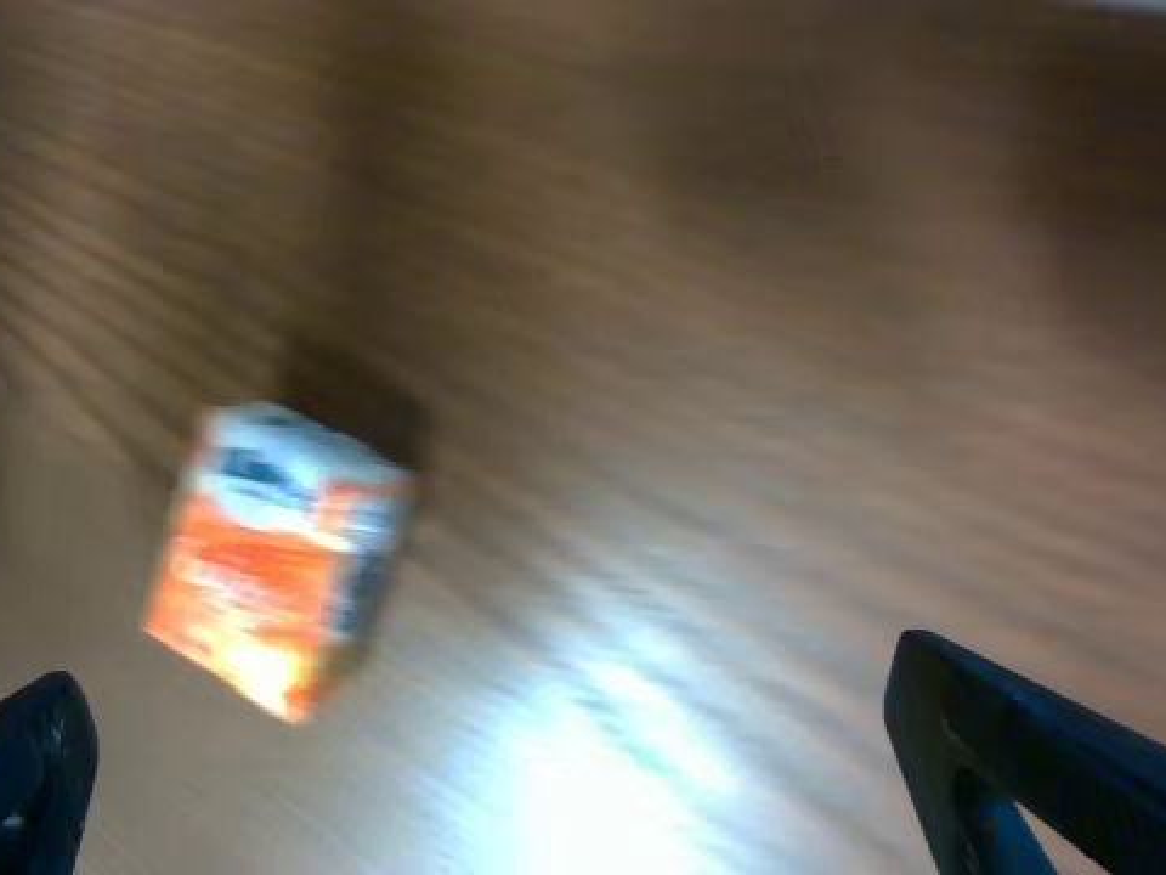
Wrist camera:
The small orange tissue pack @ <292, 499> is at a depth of 20.6 centimetres.
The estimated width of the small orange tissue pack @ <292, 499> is 6.1 centimetres.
